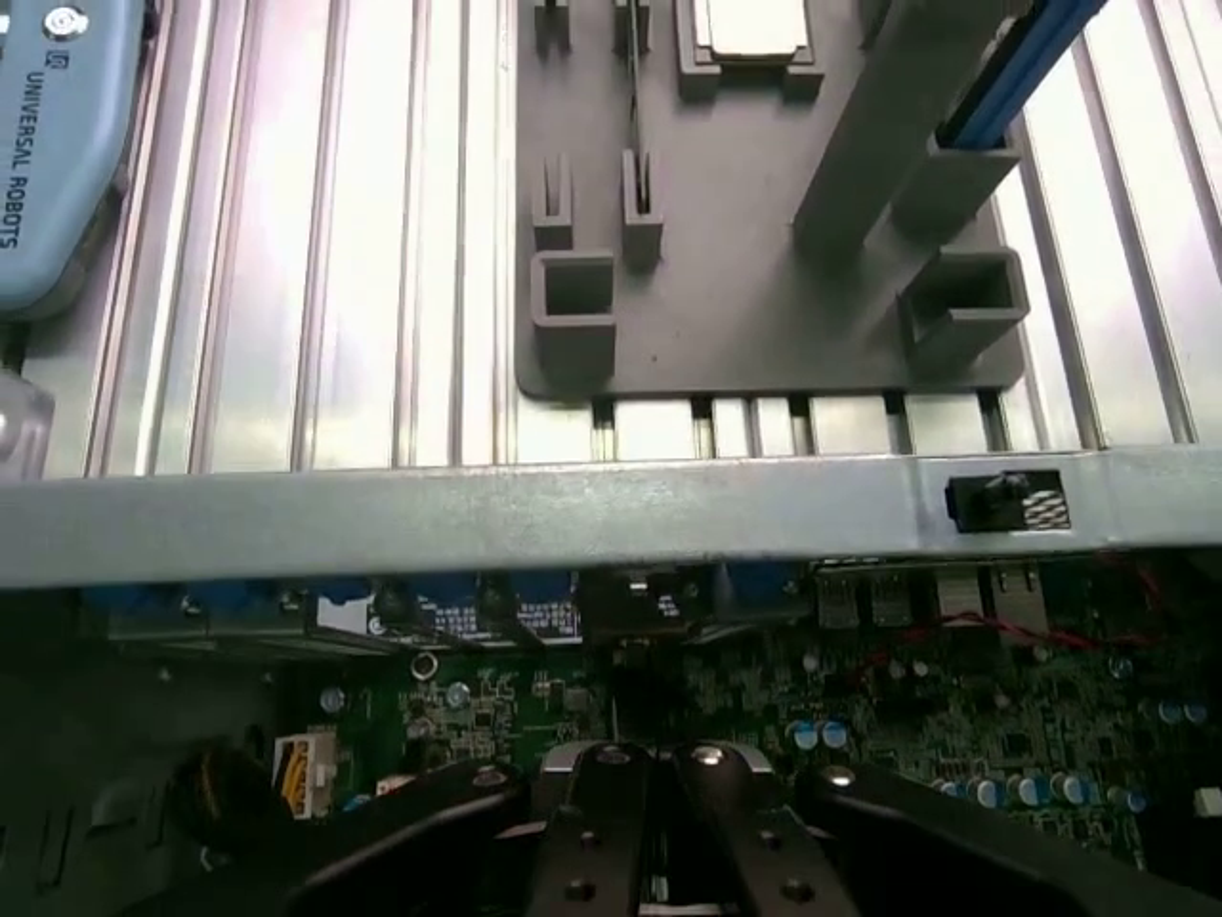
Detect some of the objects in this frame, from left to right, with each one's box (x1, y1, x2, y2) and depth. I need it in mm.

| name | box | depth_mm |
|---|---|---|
| blue plastic part | [0, 0, 145, 319] | 306 |
| blue plastic part | [82, 585, 164, 613] | 142 |
| blue plastic part | [187, 581, 265, 611] | 143 |
| green circuit board | [296, 575, 1220, 867] | 251 |
| blue plastic part | [309, 577, 372, 606] | 145 |
| blue plastic part | [411, 573, 477, 608] | 145 |
| blue plastic part | [510, 571, 573, 606] | 146 |
| blue plastic part | [726, 562, 800, 608] | 148 |
| blue plastic part | [787, 720, 819, 751] | 244 |
| blue plastic part | [821, 720, 850, 749] | 244 |
| blue plastic part | [949, 0, 1107, 151] | 270 |
| blue plastic part | [968, 778, 1004, 810] | 239 |
| blue plastic part | [1014, 776, 1052, 808] | 241 |
| blue plastic part | [1157, 701, 1184, 726] | 247 |
| blue plastic part | [1184, 701, 1209, 726] | 248 |

